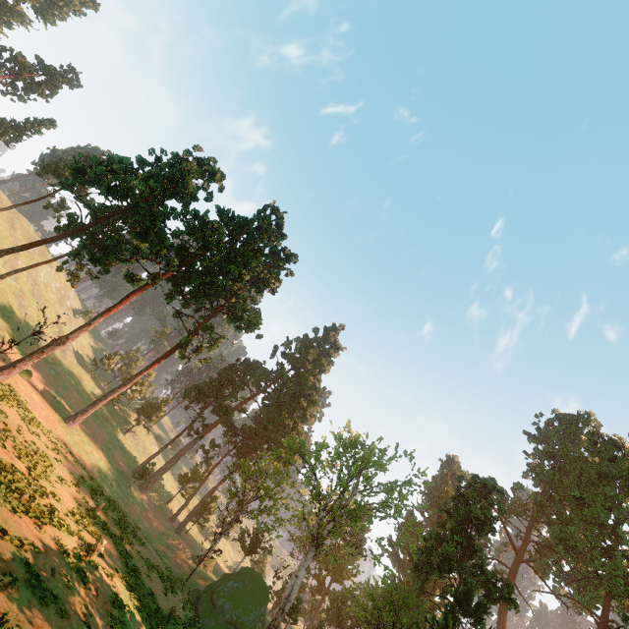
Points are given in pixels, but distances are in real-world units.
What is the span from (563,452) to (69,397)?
72.9 meters

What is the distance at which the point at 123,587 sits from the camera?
1622 centimetres

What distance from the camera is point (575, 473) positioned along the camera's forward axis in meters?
45.0

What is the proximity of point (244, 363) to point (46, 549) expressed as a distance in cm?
4445

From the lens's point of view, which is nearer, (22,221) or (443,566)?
(443,566)

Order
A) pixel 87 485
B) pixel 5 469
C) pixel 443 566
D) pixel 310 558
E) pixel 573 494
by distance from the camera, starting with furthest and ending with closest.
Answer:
pixel 573 494 > pixel 310 558 > pixel 443 566 > pixel 87 485 > pixel 5 469

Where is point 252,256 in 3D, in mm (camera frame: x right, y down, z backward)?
(-8855, -8297, -44625)

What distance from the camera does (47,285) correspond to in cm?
6250

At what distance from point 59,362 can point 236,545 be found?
62.0m

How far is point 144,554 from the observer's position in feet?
77.8

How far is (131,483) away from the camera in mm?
40719

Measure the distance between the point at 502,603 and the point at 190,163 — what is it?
67.7 meters

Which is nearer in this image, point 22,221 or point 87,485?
point 87,485

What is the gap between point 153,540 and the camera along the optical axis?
33875mm

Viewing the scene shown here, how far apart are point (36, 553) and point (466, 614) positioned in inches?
1172

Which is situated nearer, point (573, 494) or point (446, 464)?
point (573, 494)

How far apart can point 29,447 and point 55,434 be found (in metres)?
11.5

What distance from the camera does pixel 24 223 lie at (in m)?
65.9

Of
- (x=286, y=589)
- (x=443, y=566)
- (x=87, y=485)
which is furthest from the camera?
(x=286, y=589)

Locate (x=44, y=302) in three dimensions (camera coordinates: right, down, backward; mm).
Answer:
(-49512, -2255, -57719)

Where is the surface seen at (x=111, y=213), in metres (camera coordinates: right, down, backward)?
(-21.52, -10.68, -33.34)

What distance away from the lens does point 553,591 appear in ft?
152

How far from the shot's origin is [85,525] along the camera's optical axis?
17734 mm
